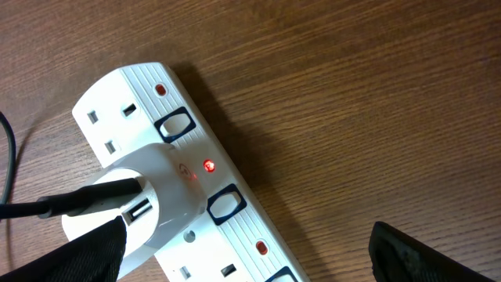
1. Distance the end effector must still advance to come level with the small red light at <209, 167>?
5.6 centimetres
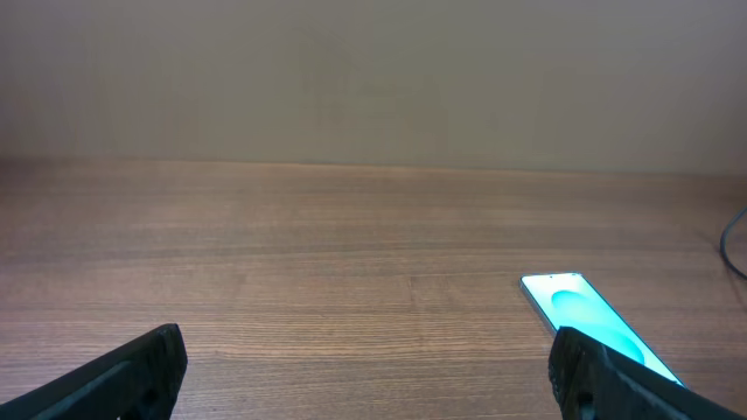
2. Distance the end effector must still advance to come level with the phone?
20.9 centimetres
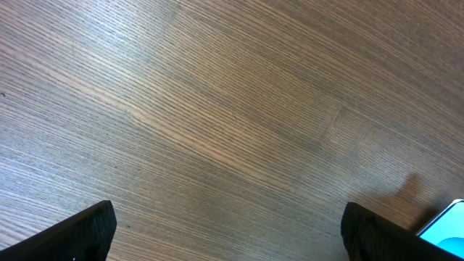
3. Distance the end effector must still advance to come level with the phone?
10.2 centimetres
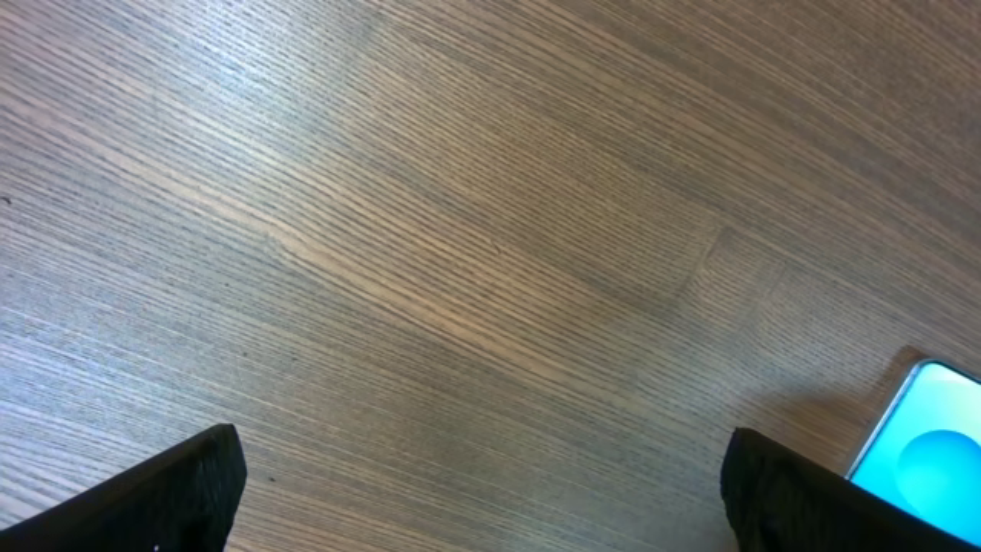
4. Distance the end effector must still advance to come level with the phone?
10.6 centimetres
